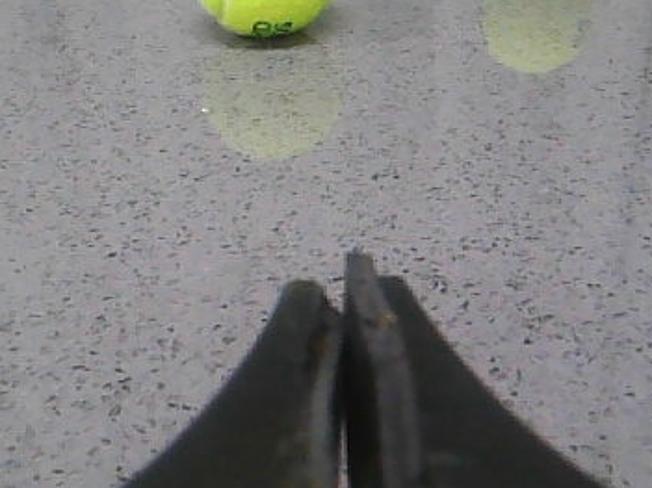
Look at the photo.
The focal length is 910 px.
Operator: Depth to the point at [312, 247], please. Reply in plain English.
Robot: Approximately 0.273 m.
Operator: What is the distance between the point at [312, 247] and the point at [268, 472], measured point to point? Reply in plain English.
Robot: Roughly 0.199 m.
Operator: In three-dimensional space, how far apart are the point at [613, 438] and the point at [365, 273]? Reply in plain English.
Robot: 0.107 m or so.
